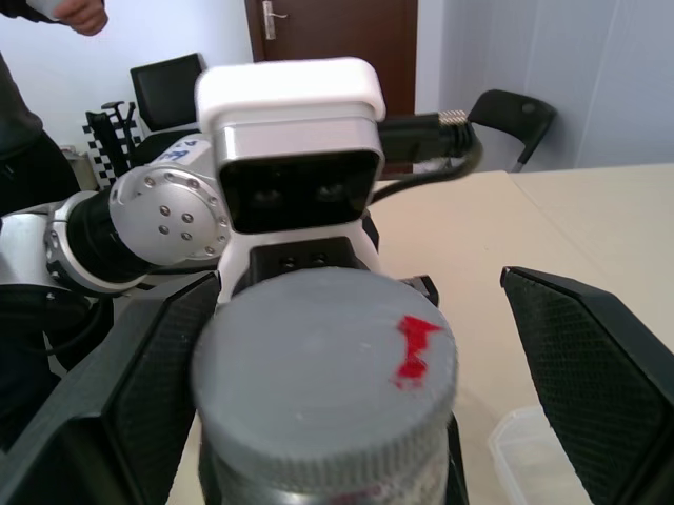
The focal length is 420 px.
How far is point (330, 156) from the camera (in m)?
0.096
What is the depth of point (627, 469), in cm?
6.2
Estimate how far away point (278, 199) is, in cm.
10.9
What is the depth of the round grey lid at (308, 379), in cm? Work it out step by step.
True size ≈ 4.5 cm
Edge pixels: (194, 387), (456, 371)
Apparent size = √((456 − 194)² + (387 − 371)²) = 262 px
Distance = focal length × true size ÷ apparent size = 420 × 4.5 ÷ 262 = 7.2 cm
